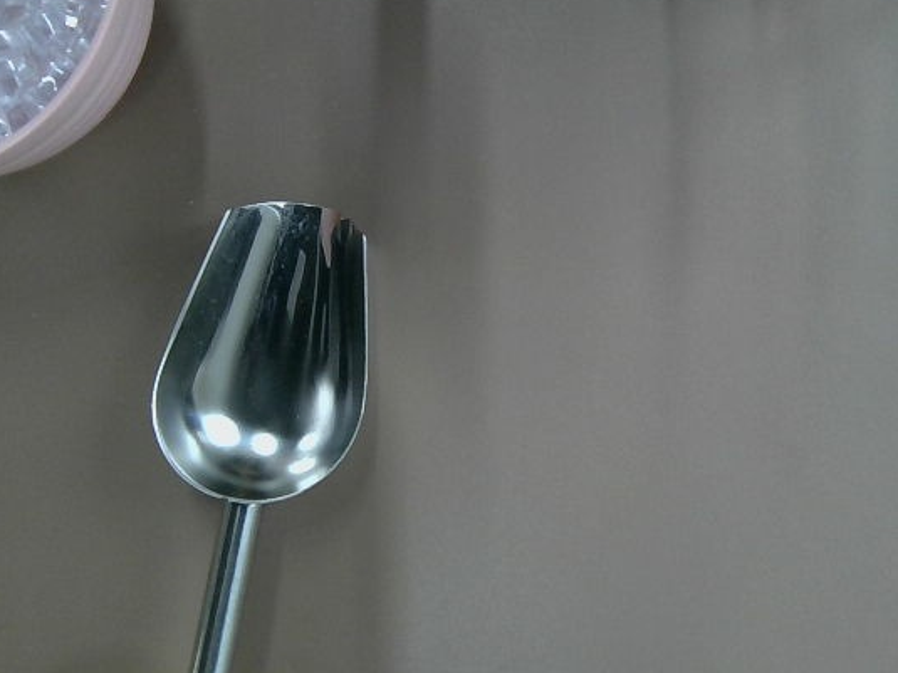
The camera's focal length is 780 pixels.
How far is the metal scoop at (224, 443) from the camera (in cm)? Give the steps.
Physical size ≈ 8.3 cm
Endpoints: (151, 413), (317, 481)
Apparent size = sqrt((317 - 151)^2 + (481 - 413)^2) = 179 px
Distance from the camera = focal length * physical size / apparent size = 780 * 8.3 / 179 = 36.2 cm
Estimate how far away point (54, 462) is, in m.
0.401
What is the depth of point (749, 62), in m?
0.396
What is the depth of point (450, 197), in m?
0.397
